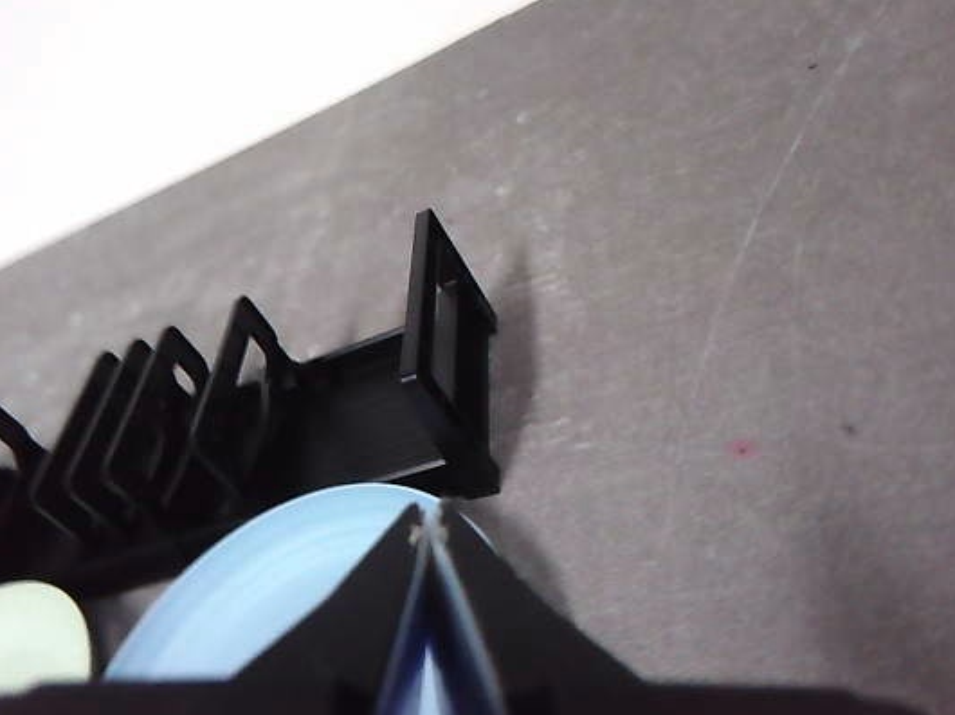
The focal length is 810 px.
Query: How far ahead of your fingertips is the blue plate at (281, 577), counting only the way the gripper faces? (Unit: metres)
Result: 0.20
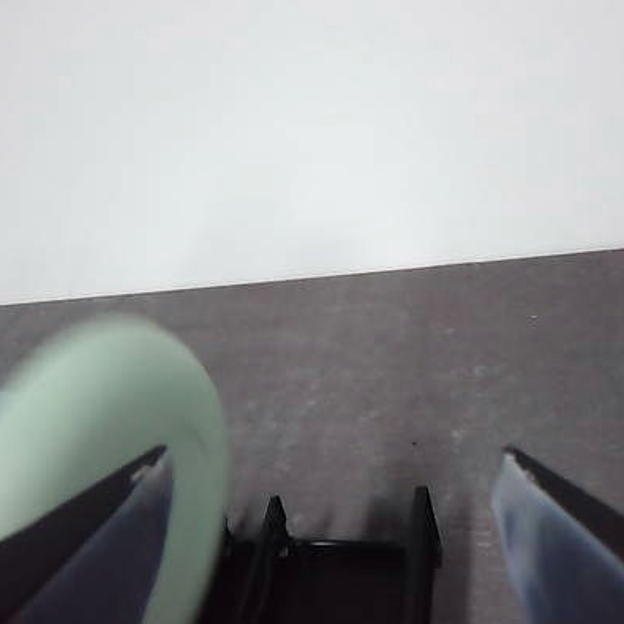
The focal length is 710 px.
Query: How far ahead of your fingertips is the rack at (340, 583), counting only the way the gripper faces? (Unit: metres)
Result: 0.32
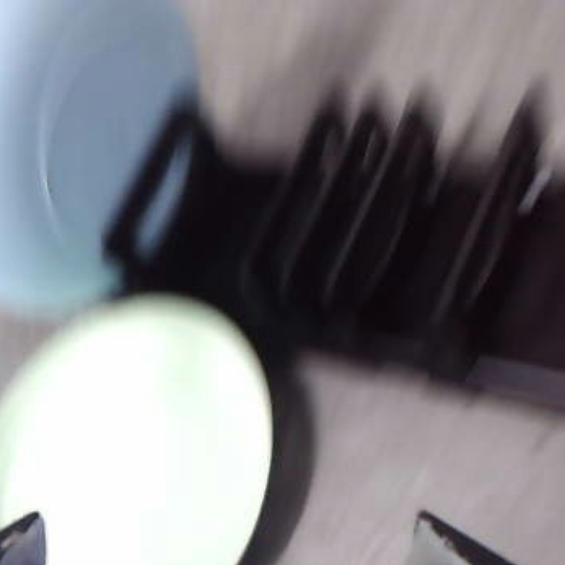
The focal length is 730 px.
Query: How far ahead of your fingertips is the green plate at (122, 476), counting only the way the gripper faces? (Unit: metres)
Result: 0.26
